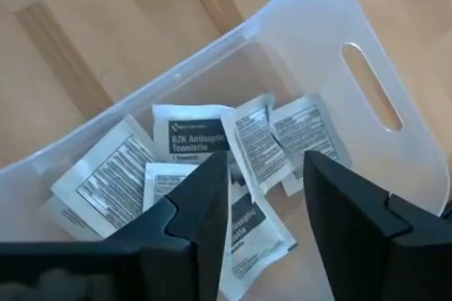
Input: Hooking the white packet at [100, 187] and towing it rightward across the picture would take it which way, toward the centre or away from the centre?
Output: Toward the centre.
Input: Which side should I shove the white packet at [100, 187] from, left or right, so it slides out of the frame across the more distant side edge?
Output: Left.
